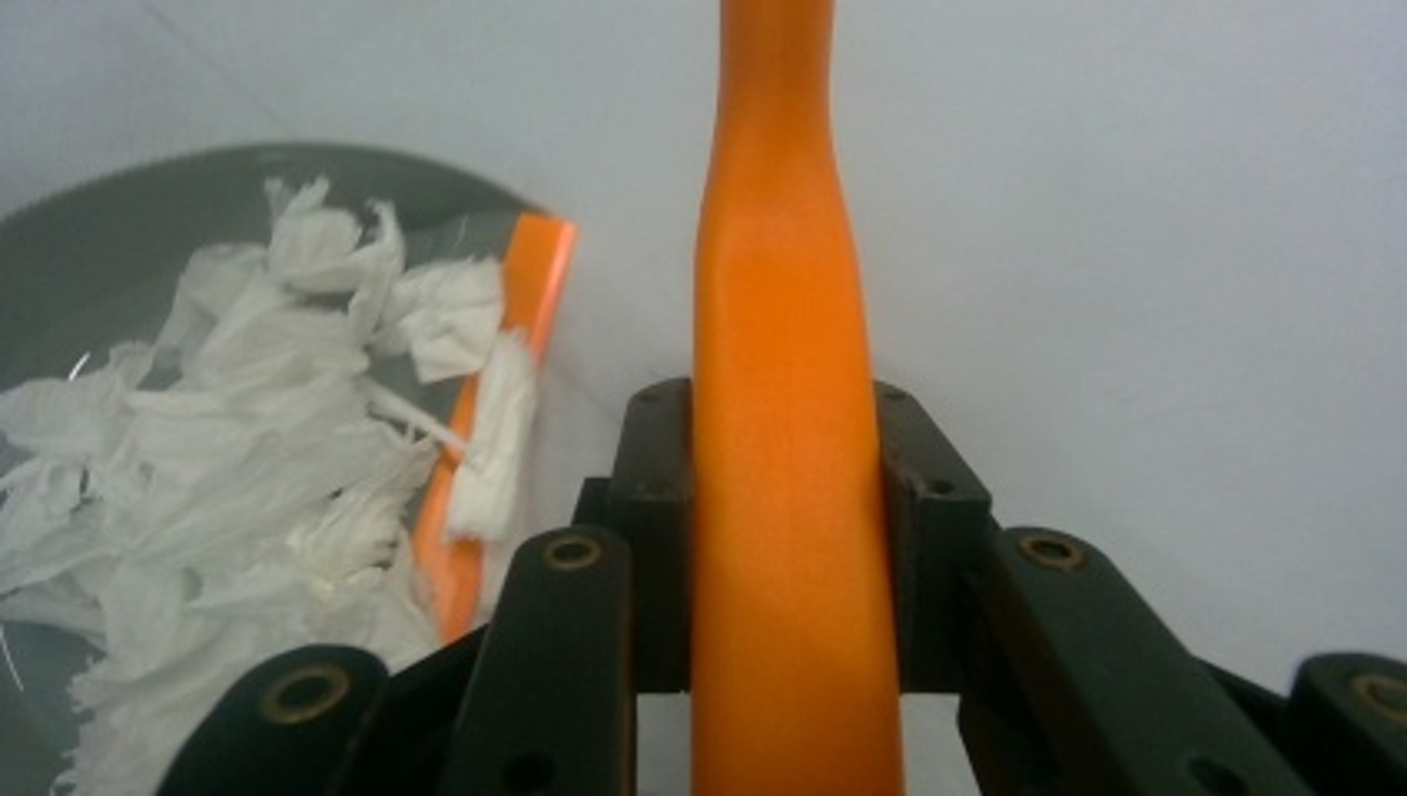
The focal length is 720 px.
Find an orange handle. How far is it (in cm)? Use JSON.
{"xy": [794, 615], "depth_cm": 7.7}
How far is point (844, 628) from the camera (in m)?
0.076
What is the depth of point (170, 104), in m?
0.264
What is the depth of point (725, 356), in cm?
9.2
